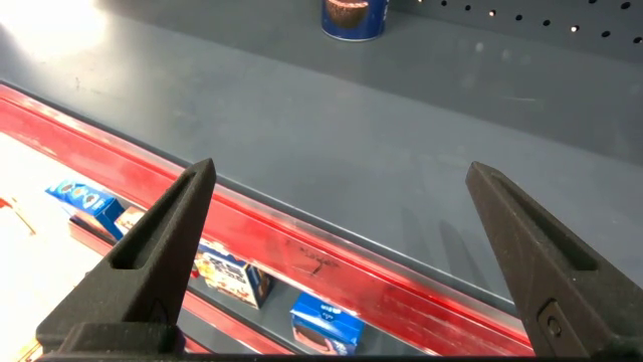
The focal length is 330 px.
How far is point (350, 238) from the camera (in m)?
0.190
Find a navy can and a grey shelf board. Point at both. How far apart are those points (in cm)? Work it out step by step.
Navy can: pixel (354, 18), depth ≈ 34.4 cm
Grey shelf board: pixel (340, 126), depth ≈ 26.3 cm
Offset across the image ≈ 12.8 cm
Depth offset = 34.4 - 26.3 = 8.1 cm
Distance = sqrt(offset across the image^2 + depth offset^2) = sqrt(12.8^2 + 8.1^2) = 15.1 cm
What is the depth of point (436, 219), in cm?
20.5
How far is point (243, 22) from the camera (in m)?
0.376
